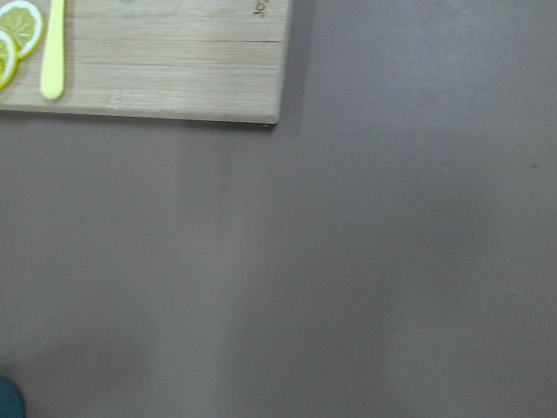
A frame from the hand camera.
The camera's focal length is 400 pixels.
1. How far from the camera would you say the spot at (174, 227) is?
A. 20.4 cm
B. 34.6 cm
B
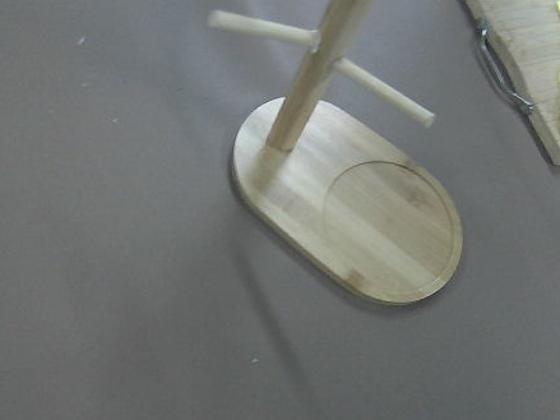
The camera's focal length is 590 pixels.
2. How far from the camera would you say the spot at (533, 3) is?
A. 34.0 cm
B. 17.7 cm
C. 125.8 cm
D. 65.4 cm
D
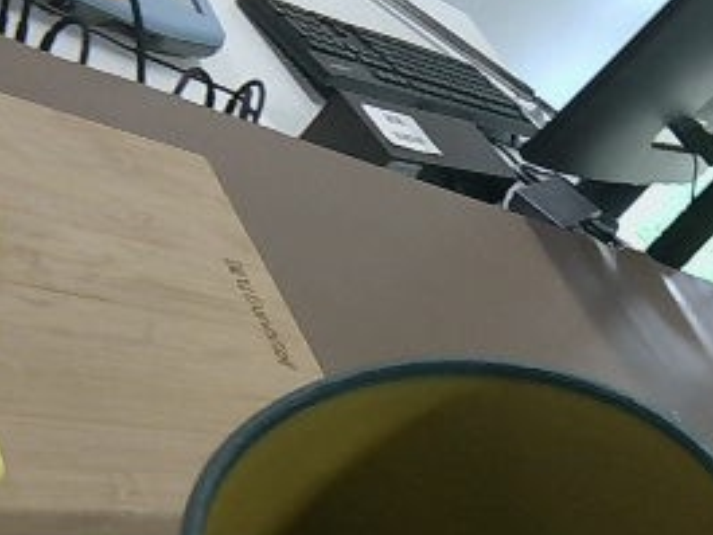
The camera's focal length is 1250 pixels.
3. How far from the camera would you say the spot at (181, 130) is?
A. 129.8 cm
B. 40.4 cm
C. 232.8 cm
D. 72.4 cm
D
